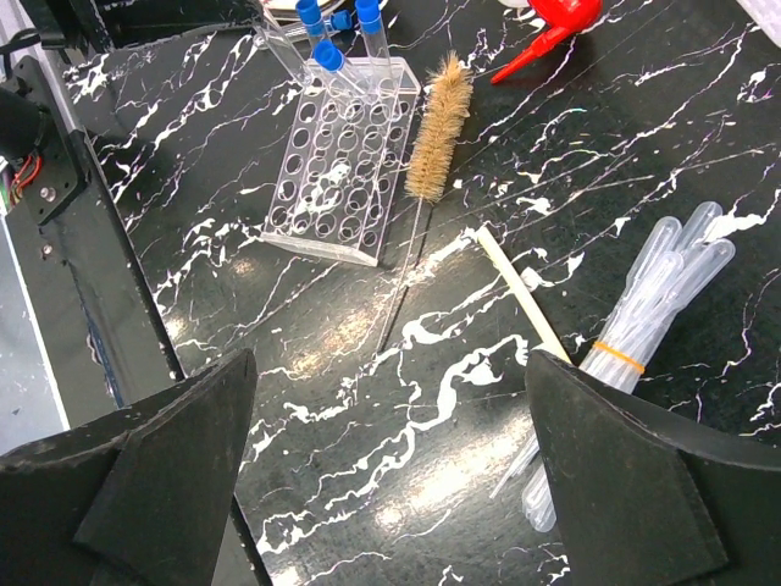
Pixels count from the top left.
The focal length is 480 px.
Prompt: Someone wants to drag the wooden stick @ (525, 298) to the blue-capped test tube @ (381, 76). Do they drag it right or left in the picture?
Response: left

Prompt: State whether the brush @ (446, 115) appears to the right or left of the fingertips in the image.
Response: right

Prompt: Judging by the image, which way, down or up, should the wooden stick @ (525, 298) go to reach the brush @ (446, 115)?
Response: up

